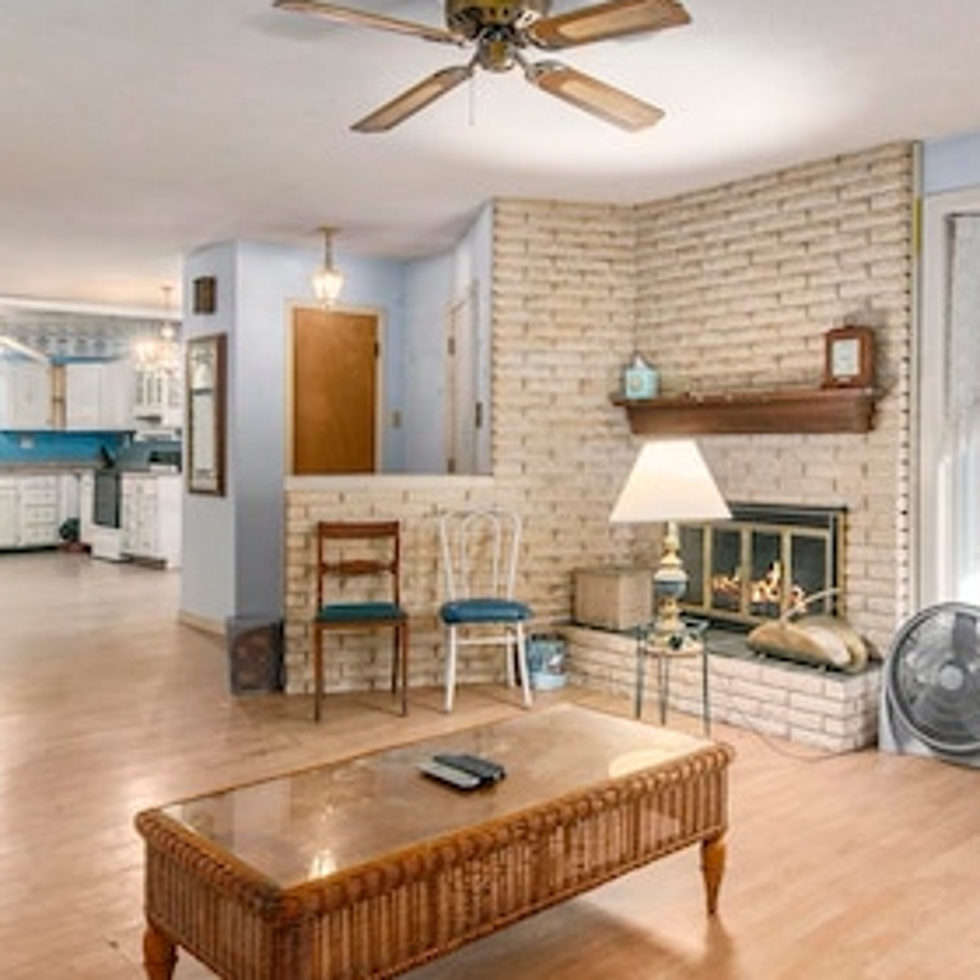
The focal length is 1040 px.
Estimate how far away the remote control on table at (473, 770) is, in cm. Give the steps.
Edge pixels: (431, 757), (501, 781)
Real span: about 18.1 cm
Span in the image = sqrt((501 - 431)^2 + (781 - 757)^2) = 74 px
Distance = focal length * real span / span in the image = 1040 * 18.1 / 74 = 254.4 cm
